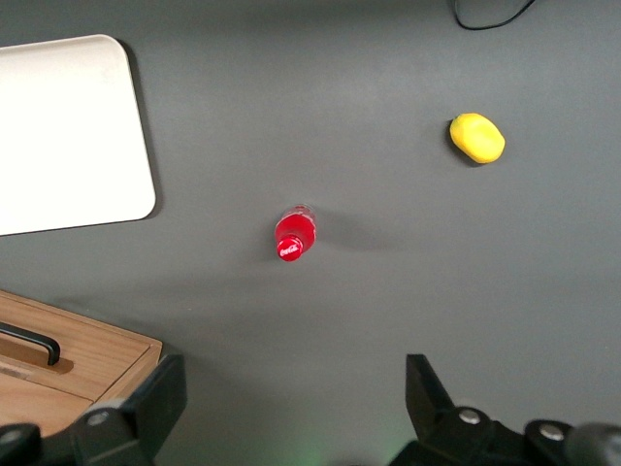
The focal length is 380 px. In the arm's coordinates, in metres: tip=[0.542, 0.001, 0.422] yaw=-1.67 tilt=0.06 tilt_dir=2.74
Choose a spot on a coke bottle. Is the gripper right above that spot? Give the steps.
Coke bottle: pixel (294, 233)
Going straight down, the gripper lands at: (314, 218)
Error right in the image ≈ -0.023 m
Error up in the image ≈ -0.004 m
Image right, in the arm's axes = (cos(yaw), sin(yaw)) = (cos(-1.67), sin(-1.67)) = (-0.099, -0.995)
Image up, in the arm's axes = (-sin(yaw), cos(yaw)) = (0.995, -0.099)
Move = error right × image right + error up × image up = -0.023 × (-0.099, -0.995) + (-0.004) × (0.995, -0.099) = (-0.002, 0.023) m
Goal = tip + move = (0.542, 0.001) + (-0.002, 0.023) = (0.540, 0.024) m
Length of the move = √((-0.002)² + 0.023²) = 0.023 m
Lined up (within 0.02 m)? 0.023 ≥ 0.02, so no
